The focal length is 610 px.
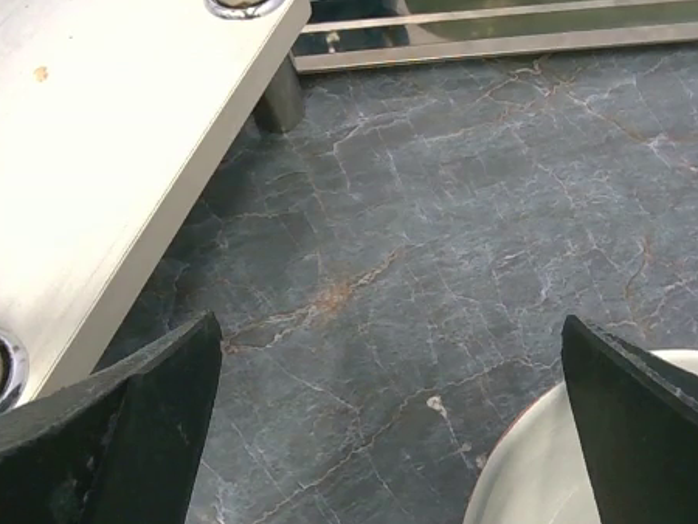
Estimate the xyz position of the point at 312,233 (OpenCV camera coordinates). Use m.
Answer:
(-0.014, -0.012, 0.249)

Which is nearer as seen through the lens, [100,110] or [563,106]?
[100,110]

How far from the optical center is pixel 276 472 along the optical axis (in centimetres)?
20.3

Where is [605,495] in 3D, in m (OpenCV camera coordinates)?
(0.052, 0.047, 0.119)

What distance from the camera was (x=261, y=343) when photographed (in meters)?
0.226

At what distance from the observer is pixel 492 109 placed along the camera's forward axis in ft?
0.896

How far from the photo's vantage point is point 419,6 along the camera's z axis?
311 mm

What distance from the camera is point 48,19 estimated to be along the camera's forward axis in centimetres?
22.8

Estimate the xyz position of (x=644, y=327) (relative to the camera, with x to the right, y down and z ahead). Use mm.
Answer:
(108, 24, 214)

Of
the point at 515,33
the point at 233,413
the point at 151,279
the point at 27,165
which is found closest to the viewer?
the point at 27,165

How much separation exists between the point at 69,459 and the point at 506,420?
0.494 ft

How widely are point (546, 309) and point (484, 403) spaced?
1.72 inches

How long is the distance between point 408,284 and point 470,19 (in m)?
0.156

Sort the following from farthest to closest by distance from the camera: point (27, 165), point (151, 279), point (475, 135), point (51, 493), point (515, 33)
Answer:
point (515, 33) → point (475, 135) → point (151, 279) → point (27, 165) → point (51, 493)

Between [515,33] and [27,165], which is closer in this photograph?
[27,165]

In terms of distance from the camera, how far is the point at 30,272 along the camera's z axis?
172 mm

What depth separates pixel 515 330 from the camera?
218mm

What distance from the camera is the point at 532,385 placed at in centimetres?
20.8

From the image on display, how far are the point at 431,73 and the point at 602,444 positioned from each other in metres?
0.212

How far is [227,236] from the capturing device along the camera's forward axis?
25.2 cm

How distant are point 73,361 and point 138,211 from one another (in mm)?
45

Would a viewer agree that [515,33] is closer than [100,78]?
No

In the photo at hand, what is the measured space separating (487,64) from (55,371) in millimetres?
228
